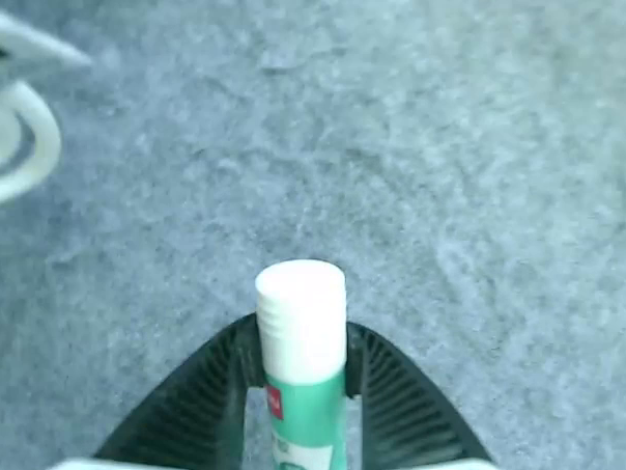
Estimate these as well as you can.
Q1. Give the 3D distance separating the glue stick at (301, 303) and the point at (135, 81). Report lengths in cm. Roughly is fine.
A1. ~11 cm

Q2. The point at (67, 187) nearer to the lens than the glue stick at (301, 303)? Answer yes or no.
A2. no

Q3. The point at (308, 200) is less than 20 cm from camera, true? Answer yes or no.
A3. yes

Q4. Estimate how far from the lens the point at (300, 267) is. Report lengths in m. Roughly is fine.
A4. I'd estimate 0.12 m.

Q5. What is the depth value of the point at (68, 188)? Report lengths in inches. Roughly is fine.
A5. Estimated at 7 in.

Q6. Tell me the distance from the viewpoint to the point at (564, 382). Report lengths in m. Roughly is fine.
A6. Maybe 0.18 m.

